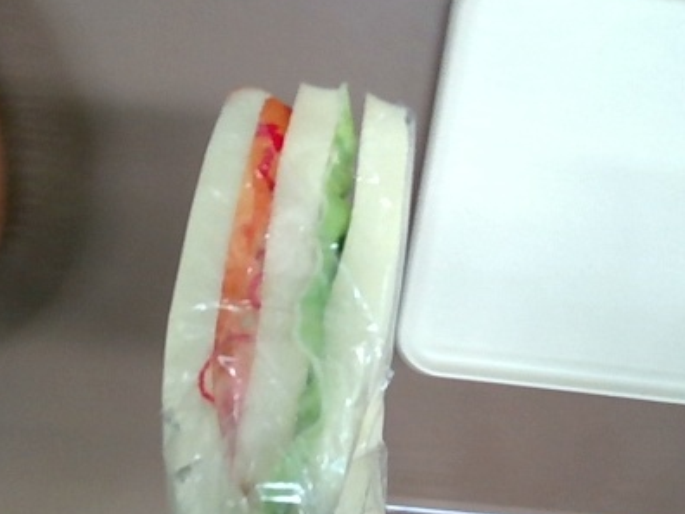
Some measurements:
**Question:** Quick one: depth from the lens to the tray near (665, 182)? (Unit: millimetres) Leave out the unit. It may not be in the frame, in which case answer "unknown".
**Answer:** 424

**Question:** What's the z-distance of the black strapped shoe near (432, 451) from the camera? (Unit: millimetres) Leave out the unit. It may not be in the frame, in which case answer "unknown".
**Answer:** unknown

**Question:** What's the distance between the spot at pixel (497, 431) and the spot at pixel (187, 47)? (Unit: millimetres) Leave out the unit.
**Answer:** 334

